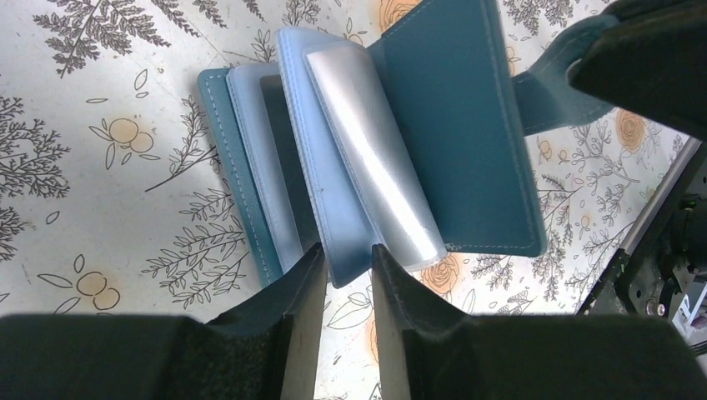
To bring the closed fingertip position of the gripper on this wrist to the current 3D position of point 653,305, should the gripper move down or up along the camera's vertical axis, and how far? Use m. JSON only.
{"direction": "down", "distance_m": 0.064}

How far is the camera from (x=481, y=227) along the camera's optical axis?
0.404 feet

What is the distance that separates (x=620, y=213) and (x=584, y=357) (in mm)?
321

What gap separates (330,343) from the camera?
179mm

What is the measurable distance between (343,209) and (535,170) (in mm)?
170

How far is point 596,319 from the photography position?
34 mm

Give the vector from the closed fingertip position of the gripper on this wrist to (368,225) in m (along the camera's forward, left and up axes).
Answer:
(-0.009, -0.007, 0.010)

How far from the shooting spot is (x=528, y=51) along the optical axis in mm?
241

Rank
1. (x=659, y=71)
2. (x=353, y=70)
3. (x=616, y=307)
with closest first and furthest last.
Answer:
(x=659, y=71)
(x=353, y=70)
(x=616, y=307)

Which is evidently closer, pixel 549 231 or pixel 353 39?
pixel 353 39

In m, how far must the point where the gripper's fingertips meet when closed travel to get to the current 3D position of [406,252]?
0.025

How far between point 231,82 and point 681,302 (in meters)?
0.413

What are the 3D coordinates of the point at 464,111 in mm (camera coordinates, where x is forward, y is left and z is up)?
(112, -34, 29)

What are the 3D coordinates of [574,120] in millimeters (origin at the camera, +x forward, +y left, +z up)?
(94, -58, 22)

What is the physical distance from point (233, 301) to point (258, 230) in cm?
3.5

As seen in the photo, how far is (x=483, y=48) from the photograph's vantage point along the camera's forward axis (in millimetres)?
99

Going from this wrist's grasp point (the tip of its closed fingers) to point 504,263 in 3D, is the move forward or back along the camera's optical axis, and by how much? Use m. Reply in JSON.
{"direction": "forward", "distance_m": 0.082}

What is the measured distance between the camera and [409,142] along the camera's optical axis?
138 mm

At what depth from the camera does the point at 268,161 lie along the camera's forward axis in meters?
0.149

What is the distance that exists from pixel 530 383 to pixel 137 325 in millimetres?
35

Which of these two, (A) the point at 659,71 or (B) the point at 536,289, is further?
(B) the point at 536,289

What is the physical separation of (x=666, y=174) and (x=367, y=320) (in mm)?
314

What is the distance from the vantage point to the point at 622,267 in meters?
0.284

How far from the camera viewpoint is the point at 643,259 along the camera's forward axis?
0.931 ft

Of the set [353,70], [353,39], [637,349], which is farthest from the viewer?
[353,39]

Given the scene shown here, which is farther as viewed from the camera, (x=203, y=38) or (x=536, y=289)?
(x=536, y=289)

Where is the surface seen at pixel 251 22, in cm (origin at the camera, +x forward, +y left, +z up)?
(16.3, 4.7, 8.3)
